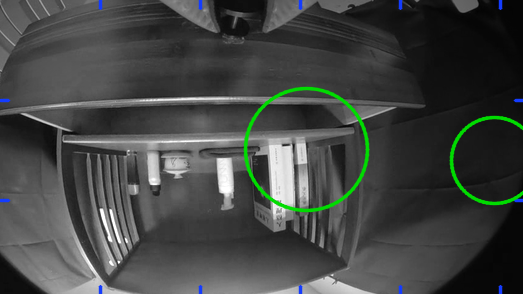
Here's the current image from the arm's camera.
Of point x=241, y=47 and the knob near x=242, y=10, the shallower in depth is the knob near x=242, y=10.
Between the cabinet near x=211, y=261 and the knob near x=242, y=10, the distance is 614 mm.
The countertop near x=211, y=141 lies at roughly 308 mm from the camera.
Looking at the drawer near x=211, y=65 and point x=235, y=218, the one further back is point x=235, y=218.
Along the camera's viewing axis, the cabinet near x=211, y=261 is 468 mm out.
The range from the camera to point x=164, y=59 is 117 mm.
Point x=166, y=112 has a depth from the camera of 361 mm.
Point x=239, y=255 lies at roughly 510 mm from the camera.
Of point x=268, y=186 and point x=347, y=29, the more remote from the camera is point x=268, y=186.
